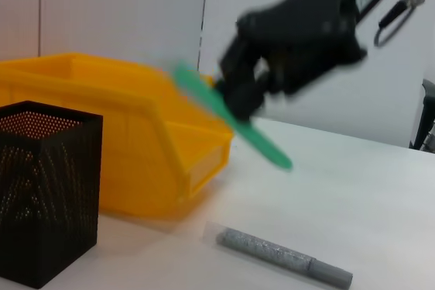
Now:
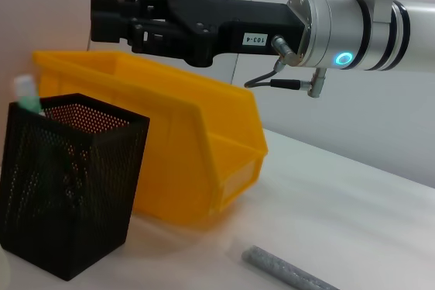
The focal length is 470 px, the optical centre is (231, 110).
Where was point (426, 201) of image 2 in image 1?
[399, 161]
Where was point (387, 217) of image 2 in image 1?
[360, 182]
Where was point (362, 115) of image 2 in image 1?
[329, 86]
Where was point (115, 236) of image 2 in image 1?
[85, 237]
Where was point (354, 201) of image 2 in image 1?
[328, 171]
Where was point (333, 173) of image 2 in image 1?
[306, 146]
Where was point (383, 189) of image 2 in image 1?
[356, 155]
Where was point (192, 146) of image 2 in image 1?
[152, 138]
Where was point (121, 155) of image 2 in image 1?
[77, 156]
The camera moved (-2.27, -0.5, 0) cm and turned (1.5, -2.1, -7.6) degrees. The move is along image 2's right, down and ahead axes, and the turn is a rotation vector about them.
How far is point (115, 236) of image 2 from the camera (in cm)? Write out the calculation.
Same point in image 1: (85, 237)
Lens distortion: small
Corrected for the turn = (85, 237) rotated by (-1.5, 2.1, 7.6) degrees = (87, 229)
Shift in x = 87 - 115 = -28 px
Pixels from centre = 87 - 231 = -144 px
Depth = (focal length * move right - pixels from centre * move ahead) / shift = (470 * (-2.27) - (-144) * 0) / (-28) = (-1066.9 - 0) / (-28) = -1066.9 / (-28) = 38.1 cm
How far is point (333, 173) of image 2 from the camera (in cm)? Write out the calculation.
Same point in image 1: (306, 146)
Lens distortion: small
Corrected for the turn = (306, 146) rotated by (-1.5, 2.1, 7.6) degrees = (318, 169)
Shift in x = 318 - 333 = -15 px
Pixels from centre = 318 - 231 = 87 px
Depth = (focal length * move right - pixels from centre * move ahead) / shift = (470 * (-2.27) - 87 * 0) / (-15) = (-1066.9 - 0) / (-15) = -1066.9 / (-15) = 71.1 cm
